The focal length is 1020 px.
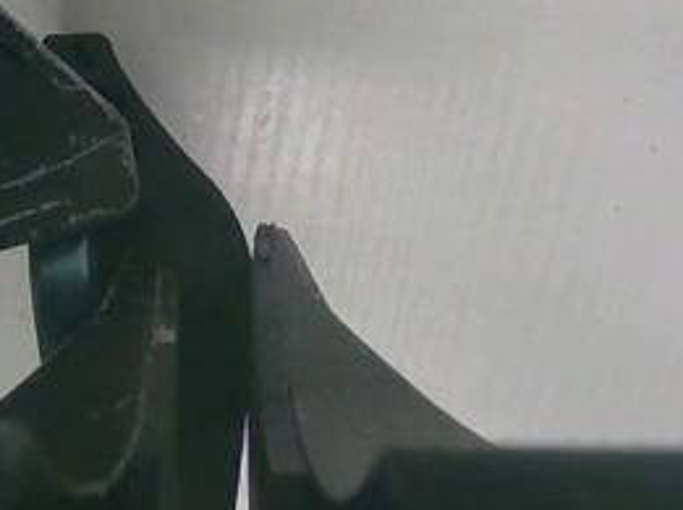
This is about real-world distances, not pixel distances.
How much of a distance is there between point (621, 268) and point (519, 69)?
54 mm

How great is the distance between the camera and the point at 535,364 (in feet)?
0.792

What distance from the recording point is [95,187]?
12.2cm

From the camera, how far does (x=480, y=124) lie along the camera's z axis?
0.689ft

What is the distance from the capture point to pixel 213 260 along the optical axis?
130 millimetres

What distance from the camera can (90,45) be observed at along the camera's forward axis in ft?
0.536

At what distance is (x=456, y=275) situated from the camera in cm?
22.7

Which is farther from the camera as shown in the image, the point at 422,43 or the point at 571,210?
the point at 571,210

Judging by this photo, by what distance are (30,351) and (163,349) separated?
0.136 metres

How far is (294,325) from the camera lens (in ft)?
0.345

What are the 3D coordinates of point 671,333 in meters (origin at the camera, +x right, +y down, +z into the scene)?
(0.073, 0.017, 0.241)

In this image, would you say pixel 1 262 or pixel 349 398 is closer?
pixel 349 398

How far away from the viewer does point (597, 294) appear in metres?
0.234

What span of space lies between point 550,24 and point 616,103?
0.023 metres

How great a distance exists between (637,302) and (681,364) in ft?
0.070

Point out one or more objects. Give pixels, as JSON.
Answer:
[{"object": "case", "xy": [194, 173]}]

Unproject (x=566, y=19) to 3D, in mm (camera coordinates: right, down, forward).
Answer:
(44, -46, 201)

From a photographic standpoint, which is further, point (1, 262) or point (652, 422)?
point (652, 422)
